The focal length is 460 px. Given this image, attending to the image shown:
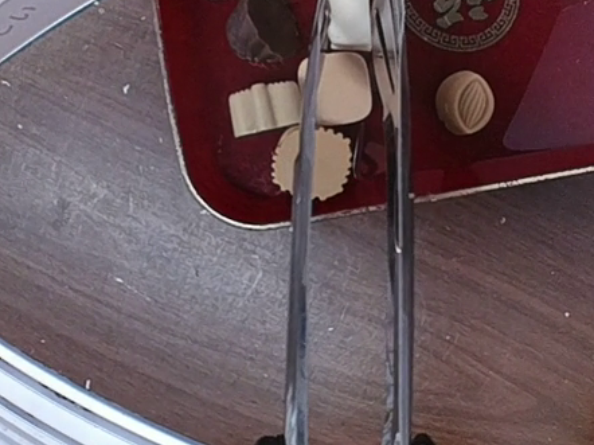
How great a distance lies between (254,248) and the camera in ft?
0.637

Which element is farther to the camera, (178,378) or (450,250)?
(178,378)

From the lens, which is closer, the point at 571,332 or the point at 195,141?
the point at 195,141

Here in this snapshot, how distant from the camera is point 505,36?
0.164 m

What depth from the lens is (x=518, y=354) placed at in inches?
7.77

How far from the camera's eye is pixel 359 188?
0.570 feet

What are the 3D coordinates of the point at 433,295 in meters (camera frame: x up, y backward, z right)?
(-0.032, -0.193, 0.060)

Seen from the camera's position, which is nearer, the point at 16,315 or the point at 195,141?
the point at 195,141

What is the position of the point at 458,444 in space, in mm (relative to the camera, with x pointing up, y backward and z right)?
(-118, -211, 83)

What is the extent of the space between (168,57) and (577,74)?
6.69 inches

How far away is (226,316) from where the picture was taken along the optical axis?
0.664ft

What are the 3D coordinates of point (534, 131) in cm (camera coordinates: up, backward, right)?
(3.9, -17.2, 10.0)

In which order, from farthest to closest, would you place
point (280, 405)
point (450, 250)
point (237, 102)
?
1. point (280, 405)
2. point (450, 250)
3. point (237, 102)

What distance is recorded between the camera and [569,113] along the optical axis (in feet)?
0.553

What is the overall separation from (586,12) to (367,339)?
0.179 metres

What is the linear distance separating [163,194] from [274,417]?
0.120 m

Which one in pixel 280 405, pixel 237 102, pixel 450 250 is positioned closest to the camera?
pixel 237 102

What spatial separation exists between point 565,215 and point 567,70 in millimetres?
65

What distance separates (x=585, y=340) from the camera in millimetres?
194

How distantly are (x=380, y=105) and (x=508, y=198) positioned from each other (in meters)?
0.069

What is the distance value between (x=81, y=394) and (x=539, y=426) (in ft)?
0.821

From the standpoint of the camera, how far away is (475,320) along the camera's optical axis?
0.195 m

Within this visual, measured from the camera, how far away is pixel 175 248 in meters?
0.197
